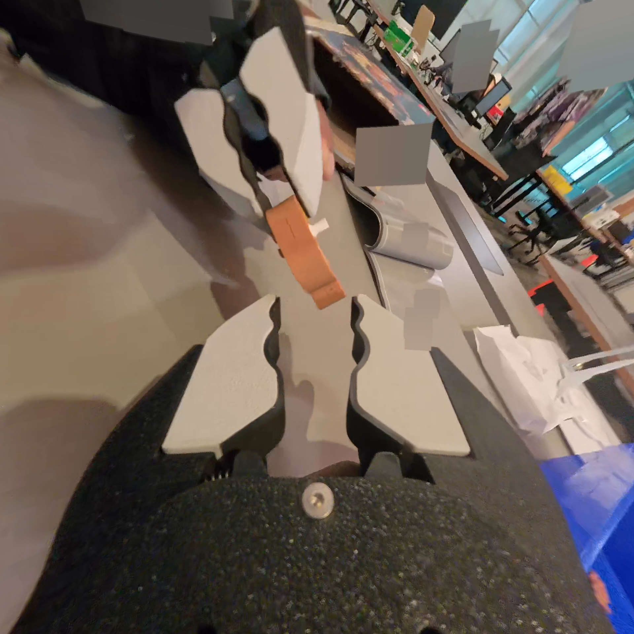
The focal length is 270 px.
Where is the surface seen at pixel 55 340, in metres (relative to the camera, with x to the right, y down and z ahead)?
(-0.133, 0.012, 0.135)

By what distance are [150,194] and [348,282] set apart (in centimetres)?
18.5

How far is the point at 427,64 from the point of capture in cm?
249.0

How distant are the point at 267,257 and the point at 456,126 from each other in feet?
9.30

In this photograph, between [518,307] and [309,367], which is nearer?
[309,367]

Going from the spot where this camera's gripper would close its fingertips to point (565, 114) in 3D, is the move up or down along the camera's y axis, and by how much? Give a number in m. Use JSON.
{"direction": "up", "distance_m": 1.763}

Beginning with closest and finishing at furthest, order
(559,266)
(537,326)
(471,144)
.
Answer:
(537,326) → (559,266) → (471,144)

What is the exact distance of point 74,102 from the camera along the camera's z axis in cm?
21.1

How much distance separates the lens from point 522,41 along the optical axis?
4.90m

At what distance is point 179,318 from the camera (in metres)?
0.17

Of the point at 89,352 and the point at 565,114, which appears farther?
the point at 565,114

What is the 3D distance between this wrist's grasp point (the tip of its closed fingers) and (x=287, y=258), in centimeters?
3.2

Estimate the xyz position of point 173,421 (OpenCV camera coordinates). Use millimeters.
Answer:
(-36, 26, 67)

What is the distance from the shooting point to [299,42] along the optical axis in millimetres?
129

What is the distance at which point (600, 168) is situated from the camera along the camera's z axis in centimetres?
491.1

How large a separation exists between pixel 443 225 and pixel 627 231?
6001mm

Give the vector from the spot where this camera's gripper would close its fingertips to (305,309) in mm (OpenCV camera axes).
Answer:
(-10, 3, 84)

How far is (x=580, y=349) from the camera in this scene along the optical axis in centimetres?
137.4

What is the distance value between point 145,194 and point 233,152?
0.363 ft

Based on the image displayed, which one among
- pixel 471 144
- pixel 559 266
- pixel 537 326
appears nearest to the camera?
pixel 537 326

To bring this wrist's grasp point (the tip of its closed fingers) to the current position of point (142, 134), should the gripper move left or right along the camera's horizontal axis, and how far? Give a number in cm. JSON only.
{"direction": "left", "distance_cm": 15.2}

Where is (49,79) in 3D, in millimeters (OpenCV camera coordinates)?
(-211, -187, 209)

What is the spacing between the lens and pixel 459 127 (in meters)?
2.30

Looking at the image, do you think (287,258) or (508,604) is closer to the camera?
(508,604)

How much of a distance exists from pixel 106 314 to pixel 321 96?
175mm

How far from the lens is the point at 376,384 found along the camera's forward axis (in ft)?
0.26

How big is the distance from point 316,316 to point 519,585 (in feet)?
0.65
